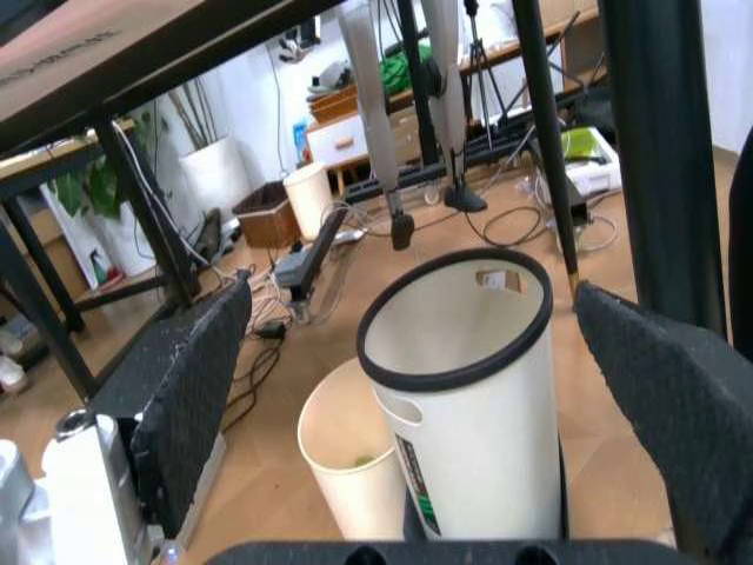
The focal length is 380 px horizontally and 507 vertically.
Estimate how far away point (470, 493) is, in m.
0.40
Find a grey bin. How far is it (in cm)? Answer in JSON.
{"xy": [465, 400], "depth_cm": 34.7}
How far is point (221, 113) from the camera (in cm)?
286.8
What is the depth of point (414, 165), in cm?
204.0
